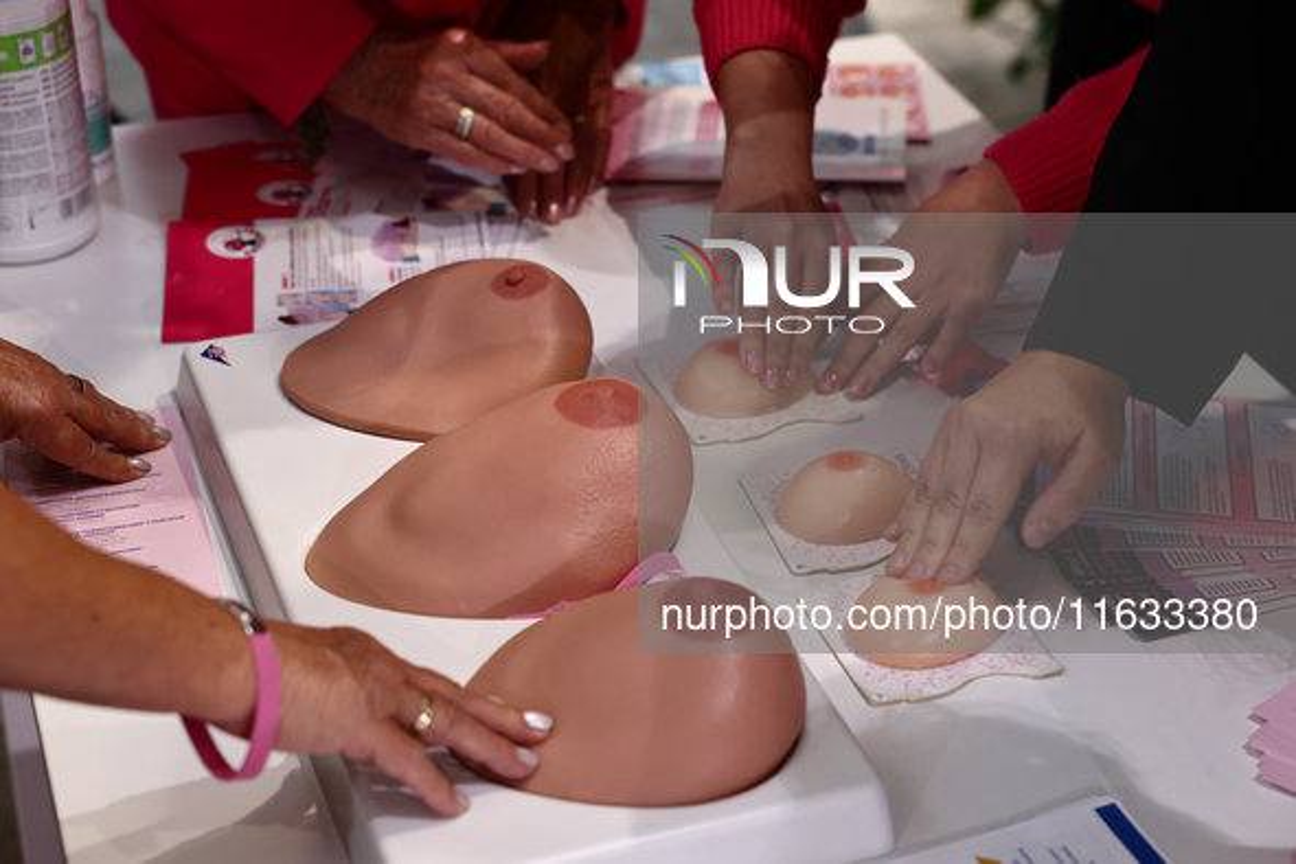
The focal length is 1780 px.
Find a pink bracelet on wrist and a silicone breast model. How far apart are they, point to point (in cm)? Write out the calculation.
Pink bracelet on wrist: at (257, 713), depth: about 72.8 cm
Silicone breast model: at (514, 509), depth: about 85.4 cm
Difference across the image: about 12.4 cm
Depth difference = 85.4 - 72.8 = 12.6 cm
Distance = sqrt(difference across the image^2 + depth difference^2) = sqrt(12.4^2 + 12.6^2) = 17.7 cm
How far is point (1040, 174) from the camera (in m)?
1.10
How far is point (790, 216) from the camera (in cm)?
111.9
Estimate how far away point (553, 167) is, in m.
1.22
